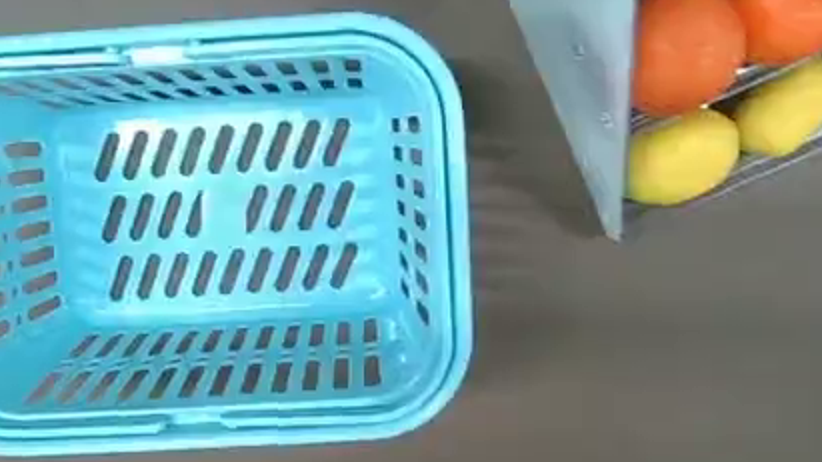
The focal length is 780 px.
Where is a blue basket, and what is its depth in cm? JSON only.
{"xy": [167, 239], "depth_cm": 60.3}
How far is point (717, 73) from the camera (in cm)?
42.0
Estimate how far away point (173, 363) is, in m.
0.527
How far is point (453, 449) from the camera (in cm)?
62.9
